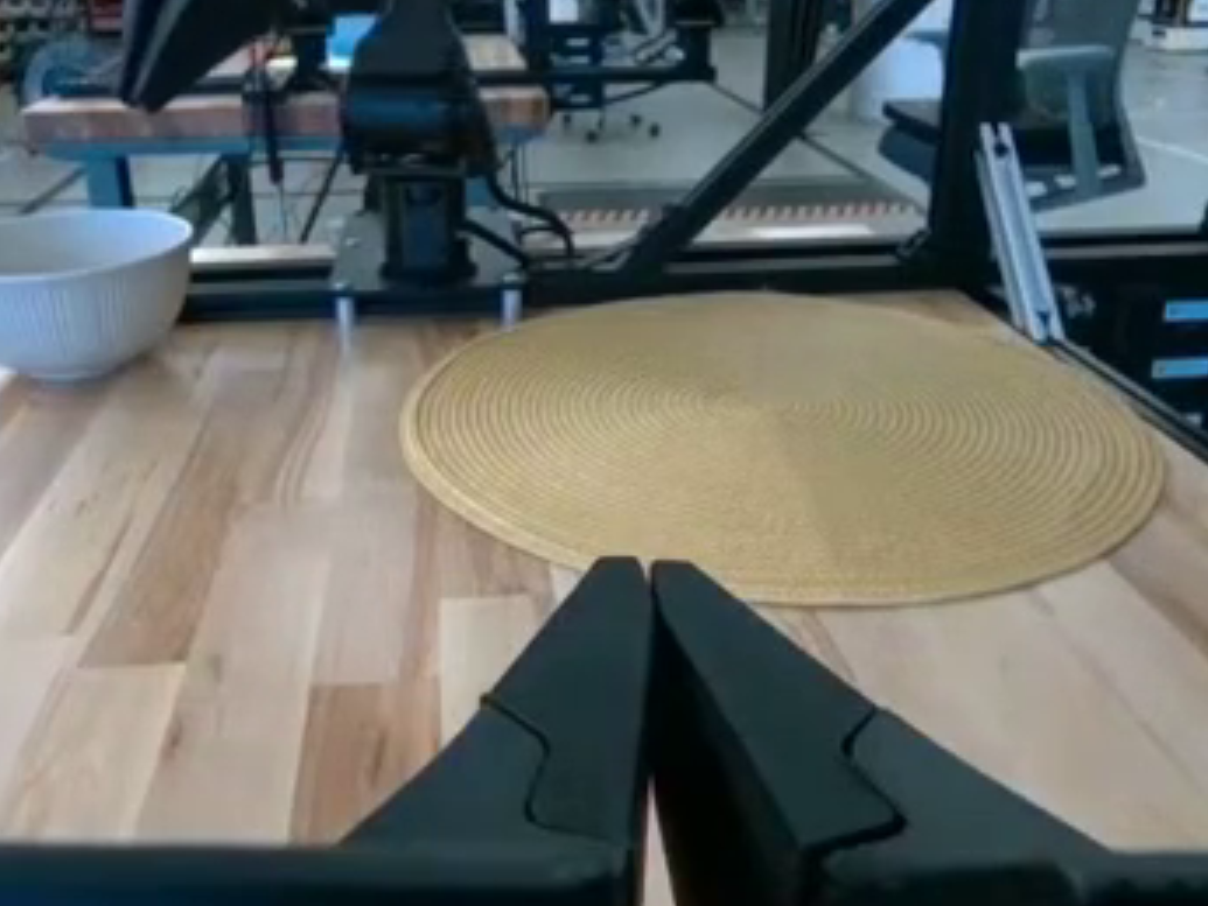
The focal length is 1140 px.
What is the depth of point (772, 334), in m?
0.713
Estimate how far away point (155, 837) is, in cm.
32.8
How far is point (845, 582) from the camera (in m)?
0.447
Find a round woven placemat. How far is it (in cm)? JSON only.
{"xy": [835, 449], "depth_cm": 55.5}
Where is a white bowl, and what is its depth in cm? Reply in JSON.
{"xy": [54, 281], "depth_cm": 60.7}
